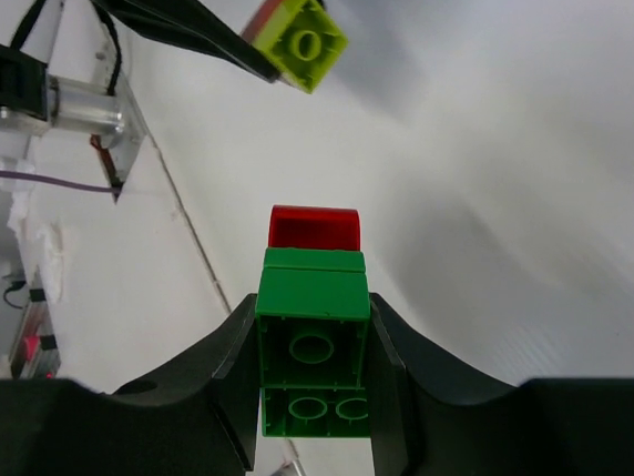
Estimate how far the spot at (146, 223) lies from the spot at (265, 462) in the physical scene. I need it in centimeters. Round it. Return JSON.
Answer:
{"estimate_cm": 32}
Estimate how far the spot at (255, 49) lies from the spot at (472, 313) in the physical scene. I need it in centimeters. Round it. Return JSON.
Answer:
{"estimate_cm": 19}
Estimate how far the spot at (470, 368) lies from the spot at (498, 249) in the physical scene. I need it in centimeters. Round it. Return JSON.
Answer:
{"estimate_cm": 18}
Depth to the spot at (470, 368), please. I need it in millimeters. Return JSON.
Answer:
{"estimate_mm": 84}
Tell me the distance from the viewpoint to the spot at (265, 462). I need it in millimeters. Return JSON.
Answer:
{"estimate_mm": 390}
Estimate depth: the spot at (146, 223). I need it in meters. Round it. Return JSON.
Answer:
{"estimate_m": 0.55}
